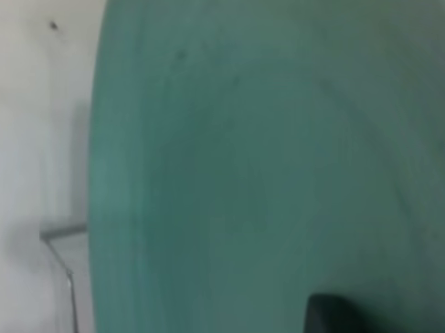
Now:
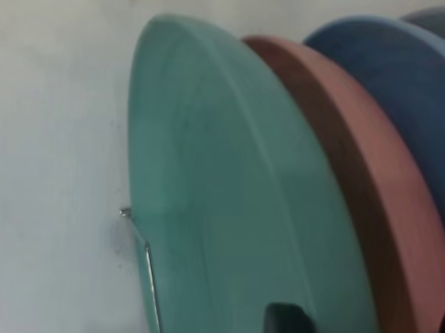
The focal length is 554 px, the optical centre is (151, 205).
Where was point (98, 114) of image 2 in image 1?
[19, 135]
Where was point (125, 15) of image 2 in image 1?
[52, 45]
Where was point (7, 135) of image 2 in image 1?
out of view
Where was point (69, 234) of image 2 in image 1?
out of view
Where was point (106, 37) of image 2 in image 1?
[32, 64]
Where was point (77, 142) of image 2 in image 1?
out of view
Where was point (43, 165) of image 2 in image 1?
out of view
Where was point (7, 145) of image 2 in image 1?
out of view
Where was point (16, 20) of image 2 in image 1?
out of view
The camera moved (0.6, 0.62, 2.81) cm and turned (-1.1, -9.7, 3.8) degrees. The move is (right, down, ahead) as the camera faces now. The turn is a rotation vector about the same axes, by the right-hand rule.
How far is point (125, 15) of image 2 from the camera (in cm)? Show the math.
Same point in image 1: (52, 45)
Lens distortion: small
Without the rotation = (52, 45) rotated by (1.1, 9.7, -3.8) degrees = (136, 40)
Disparity in y = 40 - 15 = 25 px
Pixels from centre = 40 - 205 = -165 px
Depth = (focal length * move down - pixels from centre * move ahead) / disparity = (554 * 0.62 - (-165) * 2.81) / 25 = (343.48 - (-463.65)) / 25 = 807.13 / 25 = 32.3 cm
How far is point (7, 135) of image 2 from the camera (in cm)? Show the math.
Same point in image 1: out of view, so can't triangulate
Depth ≈ 31.8 cm
